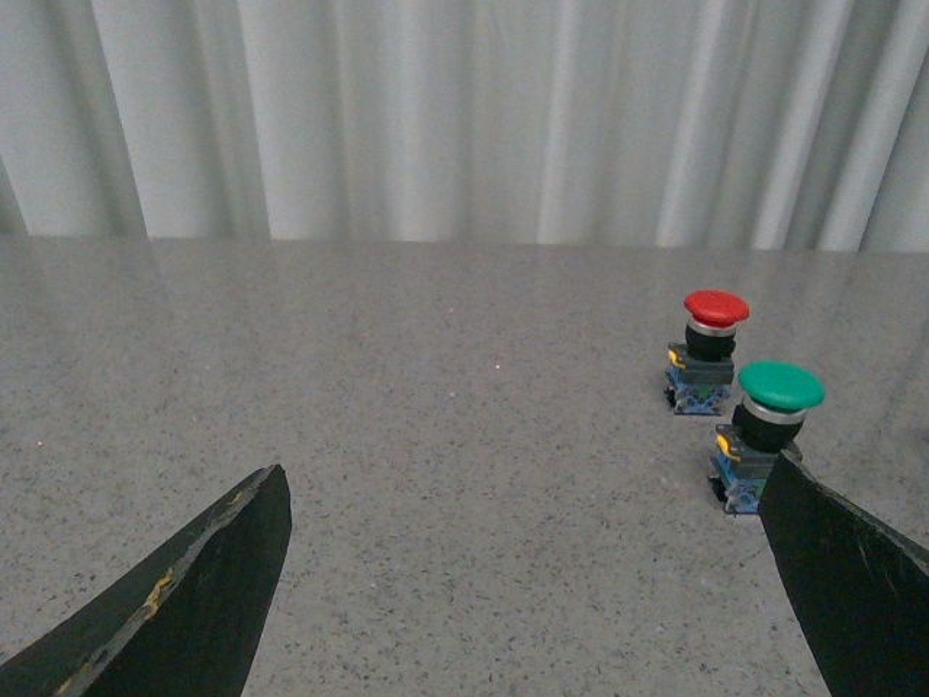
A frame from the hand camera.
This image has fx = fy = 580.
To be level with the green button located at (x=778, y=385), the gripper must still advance 15.6 cm.
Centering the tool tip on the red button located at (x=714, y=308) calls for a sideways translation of 14.3 cm to the right.
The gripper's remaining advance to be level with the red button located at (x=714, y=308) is 24.0 cm.
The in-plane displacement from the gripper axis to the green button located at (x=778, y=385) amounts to 14.3 cm to the right and 8.5 cm down.
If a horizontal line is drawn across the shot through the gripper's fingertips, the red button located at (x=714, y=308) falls above it.
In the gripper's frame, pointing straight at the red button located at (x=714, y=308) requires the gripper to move down.
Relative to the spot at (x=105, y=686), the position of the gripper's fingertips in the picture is higher.
